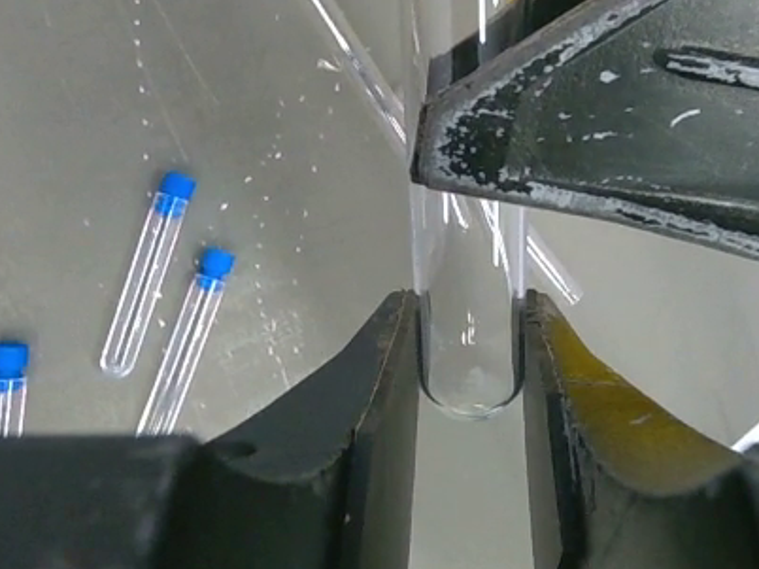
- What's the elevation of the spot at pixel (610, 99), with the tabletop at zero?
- 0.256m
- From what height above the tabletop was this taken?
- 0.332m
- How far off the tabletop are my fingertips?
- 0.203m
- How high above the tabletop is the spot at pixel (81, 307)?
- 0.000m
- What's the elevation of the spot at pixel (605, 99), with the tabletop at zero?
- 0.256m
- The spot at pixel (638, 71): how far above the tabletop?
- 0.259m
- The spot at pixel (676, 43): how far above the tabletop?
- 0.263m
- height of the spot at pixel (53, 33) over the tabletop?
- 0.000m
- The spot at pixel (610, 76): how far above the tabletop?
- 0.257m
